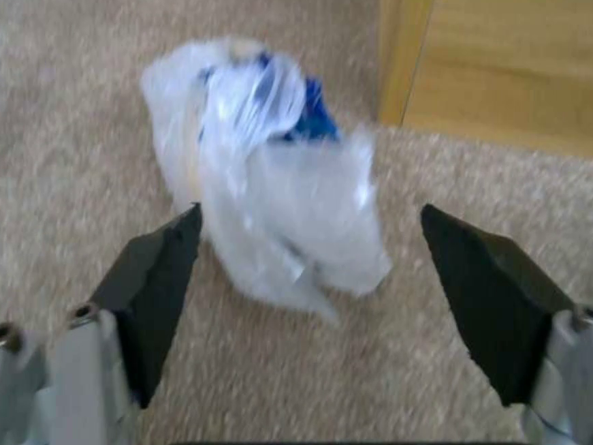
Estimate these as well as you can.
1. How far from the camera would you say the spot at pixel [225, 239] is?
152 mm
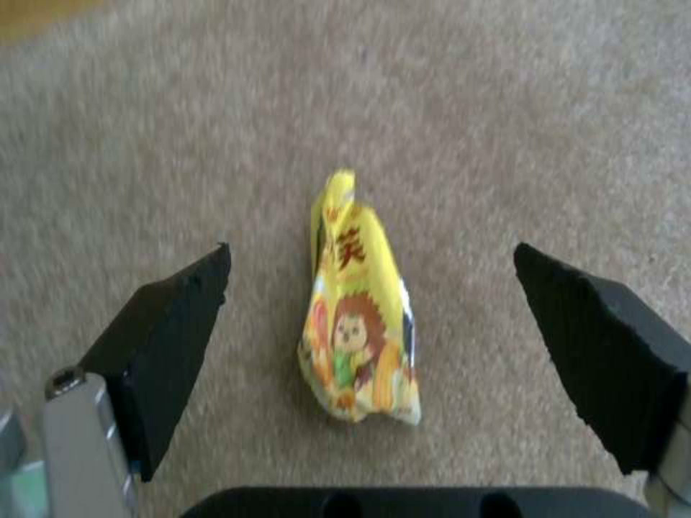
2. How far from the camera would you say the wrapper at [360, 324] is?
175 mm
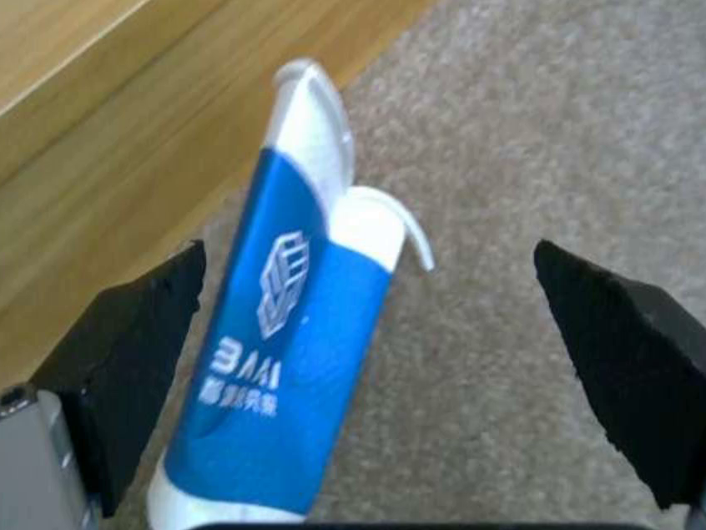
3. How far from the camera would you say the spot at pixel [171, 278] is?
99 mm
